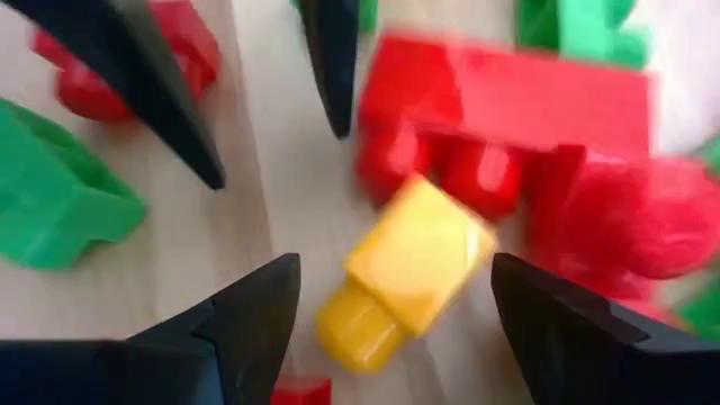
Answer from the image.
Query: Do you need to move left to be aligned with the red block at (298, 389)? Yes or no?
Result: Yes
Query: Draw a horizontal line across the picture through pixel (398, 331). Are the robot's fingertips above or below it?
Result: Above
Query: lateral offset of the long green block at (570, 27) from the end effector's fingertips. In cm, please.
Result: 6.4 cm right
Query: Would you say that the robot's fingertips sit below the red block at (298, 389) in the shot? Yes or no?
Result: No
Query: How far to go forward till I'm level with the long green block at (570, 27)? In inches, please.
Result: 1.9 in
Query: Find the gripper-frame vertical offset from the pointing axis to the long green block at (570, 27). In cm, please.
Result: 7.0 cm up
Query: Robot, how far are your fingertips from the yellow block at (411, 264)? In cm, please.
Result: 0.6 cm
